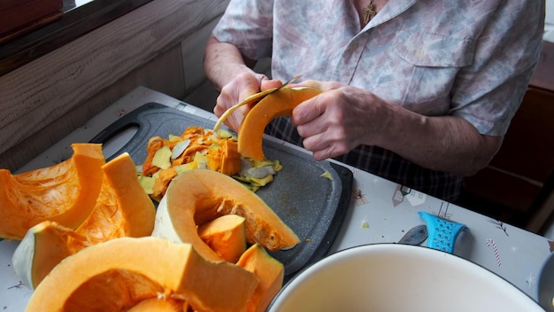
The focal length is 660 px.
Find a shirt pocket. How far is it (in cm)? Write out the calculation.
Pixel: (430, 68)
Edges: (420, 113), (438, 35)
Size in the image = √((438 − 420)² + (113 − 35)²) = 80 px
Real size ≈ 13.0 cm
Depth = focal length × real size / size in the image = 660 × 13.0 / 80 = 107.2 cm
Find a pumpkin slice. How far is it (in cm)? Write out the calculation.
Pixel: (216, 203)
Edges: (161, 201), (297, 237)
Size in the image = √((297 − 161)² + (237 − 201)²) = 141 px
Real size ≈ 18.5 cm
Depth = focal length × real size / size in the image = 660 × 18.5 / 141 = 86.6 cm
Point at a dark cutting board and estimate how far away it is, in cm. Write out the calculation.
Pixel: (281, 195)
Edges: (127, 113), (342, 222)
Size in the image = √((342 − 127)² + (222 − 113)²) = 241 px
Real size ≈ 35.4 cm
Depth = focal length × real size / size in the image = 660 × 35.4 / 241 = 96.9 cm
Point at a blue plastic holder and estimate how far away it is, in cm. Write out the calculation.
Pixel: (441, 231)
Edges: (419, 211), (453, 245)
Size in the image = √((453 − 419)² + (245 − 211)²) = 48 px
Real size ≈ 6.5 cm
Depth = focal length × real size / size in the image = 660 × 6.5 / 48 = 89.4 cm
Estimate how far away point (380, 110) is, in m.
1.019
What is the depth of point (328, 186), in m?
0.973
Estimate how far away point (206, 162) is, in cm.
97.2
